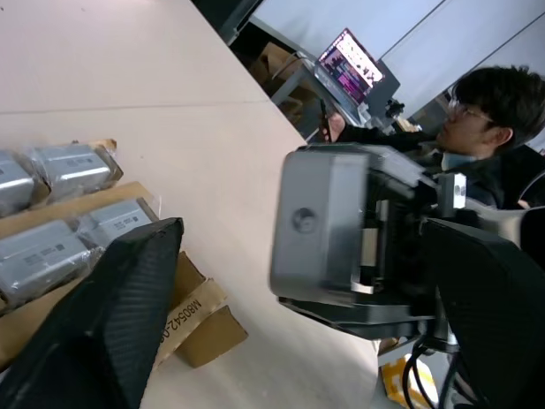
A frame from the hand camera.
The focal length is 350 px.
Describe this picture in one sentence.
A gripper's black fingers reach over a pale table with a grey boxy device between them and wrapped grey items in cardboard on the left, while a person with glasses sits near an open laptop in the background.
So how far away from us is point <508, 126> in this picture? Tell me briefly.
86.8 cm.
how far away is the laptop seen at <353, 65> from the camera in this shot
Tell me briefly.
Somewhere near 152.2 cm.
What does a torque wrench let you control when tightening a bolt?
How much turning force is applied
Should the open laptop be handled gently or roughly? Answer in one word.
Gently
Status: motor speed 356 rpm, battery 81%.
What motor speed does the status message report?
The motor speed is reported as 356 rpm.
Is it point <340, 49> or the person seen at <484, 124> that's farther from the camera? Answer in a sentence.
The farther one is point <340, 49>.
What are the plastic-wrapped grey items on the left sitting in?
They are sitting in an open cardboard box.
